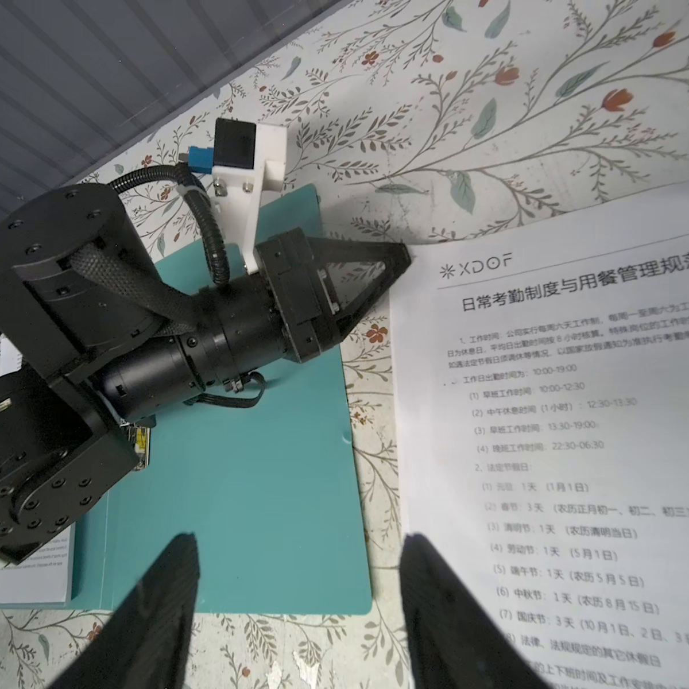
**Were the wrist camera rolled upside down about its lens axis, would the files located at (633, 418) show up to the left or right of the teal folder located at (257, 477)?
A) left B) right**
A

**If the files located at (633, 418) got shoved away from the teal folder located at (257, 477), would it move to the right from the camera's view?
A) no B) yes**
B

